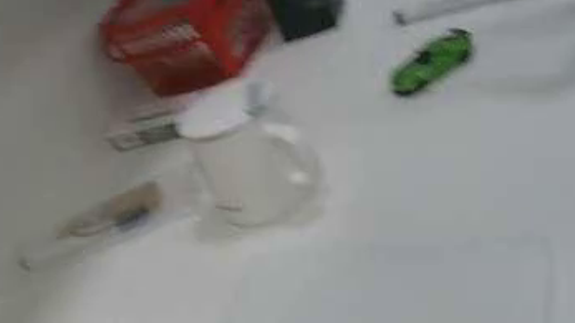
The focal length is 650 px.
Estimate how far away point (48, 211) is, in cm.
74.4
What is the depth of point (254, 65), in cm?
80.1
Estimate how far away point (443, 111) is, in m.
0.553
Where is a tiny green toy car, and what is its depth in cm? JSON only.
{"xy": [446, 53], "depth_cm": 58.7}
